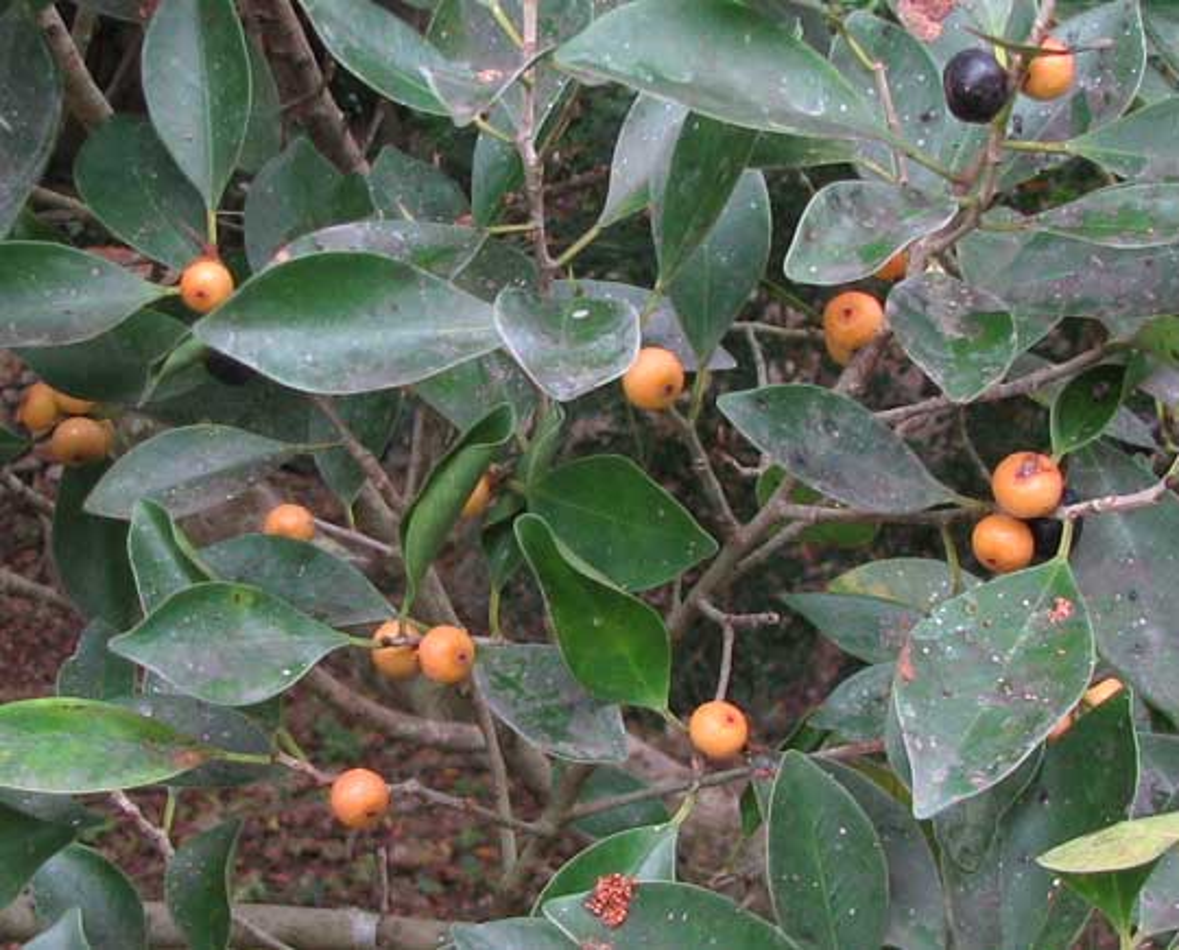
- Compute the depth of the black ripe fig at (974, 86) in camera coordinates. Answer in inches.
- about 13.7 in
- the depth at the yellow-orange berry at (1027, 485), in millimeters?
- about 385 mm
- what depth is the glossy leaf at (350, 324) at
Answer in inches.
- about 14.7 in
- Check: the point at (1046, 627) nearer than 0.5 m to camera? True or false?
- true
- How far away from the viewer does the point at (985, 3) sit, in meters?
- about 0.371 m
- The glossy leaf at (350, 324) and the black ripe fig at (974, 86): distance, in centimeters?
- about 10.0 cm
